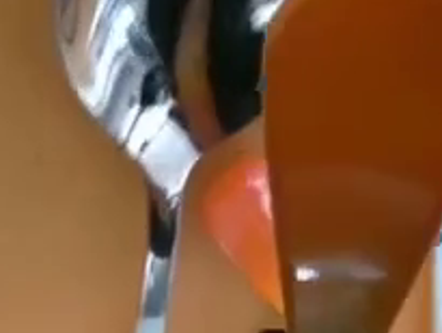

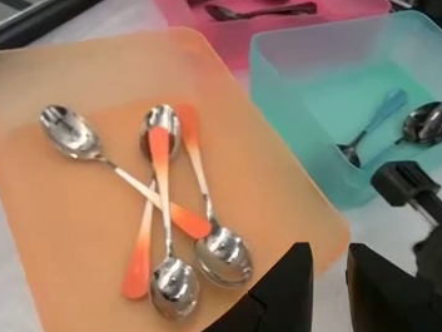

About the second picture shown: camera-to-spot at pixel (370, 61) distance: 0.49 metres
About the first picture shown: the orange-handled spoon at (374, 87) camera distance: 0.05 metres
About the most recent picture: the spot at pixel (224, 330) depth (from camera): 0.06 metres
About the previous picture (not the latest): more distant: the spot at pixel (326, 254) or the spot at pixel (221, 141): the spot at pixel (221, 141)
